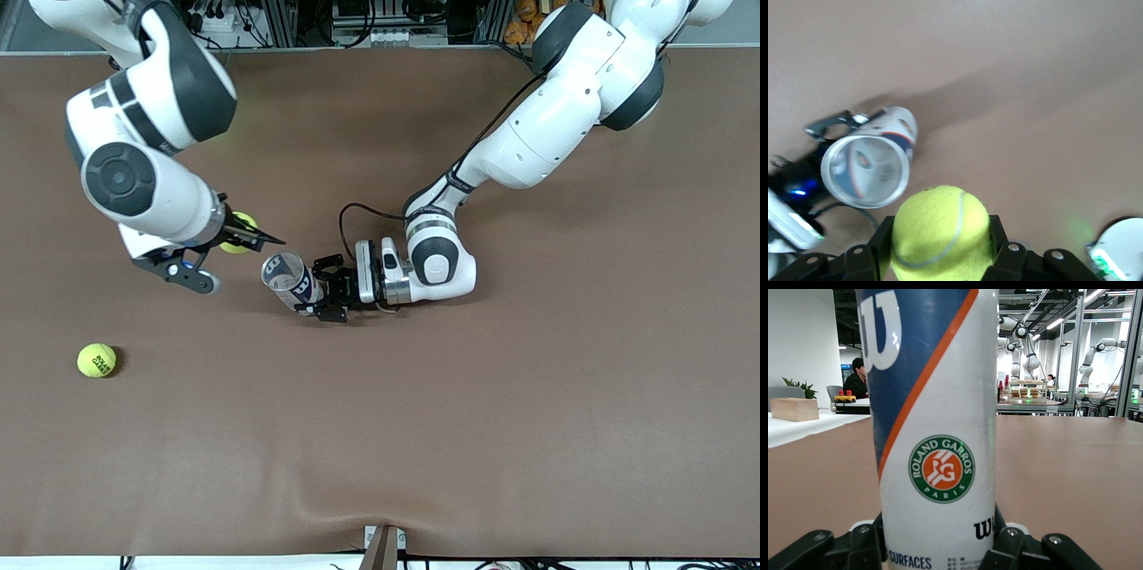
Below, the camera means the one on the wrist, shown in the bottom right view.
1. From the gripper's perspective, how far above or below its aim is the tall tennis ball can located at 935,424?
2.8 in up
